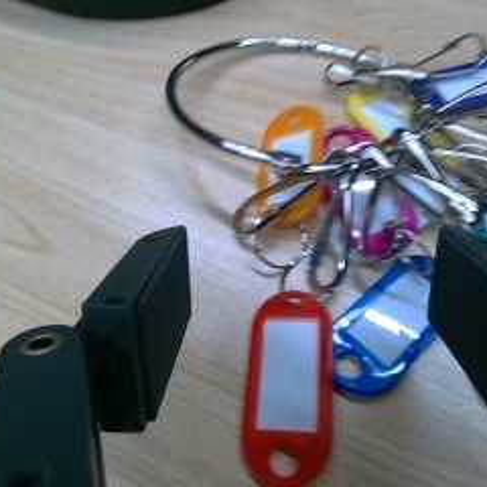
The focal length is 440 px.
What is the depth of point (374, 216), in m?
0.128
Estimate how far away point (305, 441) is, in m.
0.103
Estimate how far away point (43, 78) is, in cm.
17.1
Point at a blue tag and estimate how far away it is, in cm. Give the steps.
Position in the image: (384, 329)
Opposite edges: (358, 300), (420, 352)
Size in pixels = sqrt((420 - 358)^2 + (352 - 300)^2) = 81 px
True size ≈ 2.1 cm
Distance = focal length * true size / size in pixels = 440 * 2.1 / 81 = 11.4 cm
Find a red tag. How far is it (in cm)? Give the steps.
Position in the image: (287, 382)
Opposite edges: (246, 388), (333, 388)
Size in pixels = 333 - 246 = 87 px
True size ≈ 2.2 cm
Distance = focal length * true size / size in pixels = 440 * 2.2 / 87 = 11.1 cm
